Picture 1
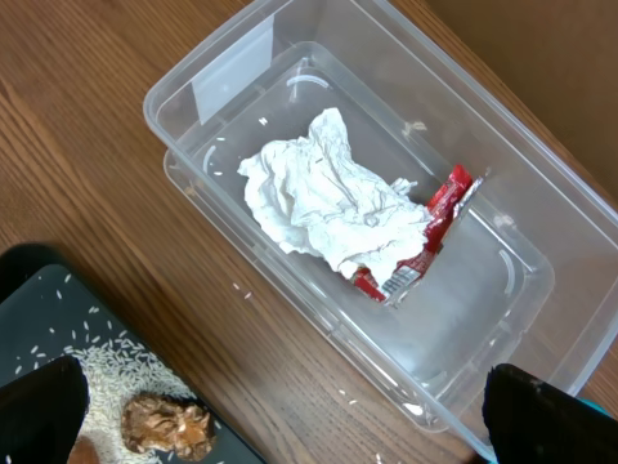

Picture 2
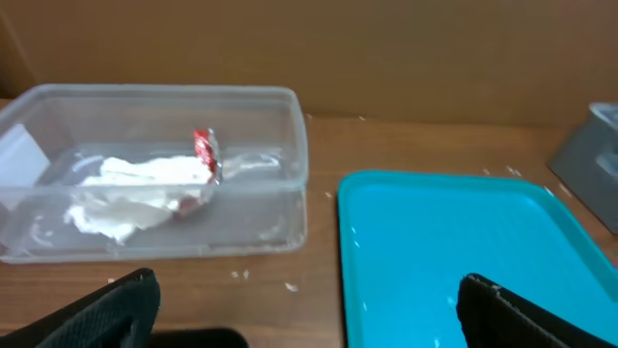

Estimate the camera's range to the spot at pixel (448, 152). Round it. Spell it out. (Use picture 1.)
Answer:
thirty-six centimetres
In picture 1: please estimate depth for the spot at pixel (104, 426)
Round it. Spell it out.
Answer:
thirty centimetres
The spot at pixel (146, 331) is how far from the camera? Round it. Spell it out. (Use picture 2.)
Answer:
nine centimetres
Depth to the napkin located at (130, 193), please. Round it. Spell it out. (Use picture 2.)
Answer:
twenty-eight centimetres
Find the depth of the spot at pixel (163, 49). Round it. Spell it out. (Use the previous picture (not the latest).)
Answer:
thirty-seven centimetres
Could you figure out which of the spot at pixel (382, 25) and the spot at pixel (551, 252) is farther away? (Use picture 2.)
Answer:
the spot at pixel (382, 25)
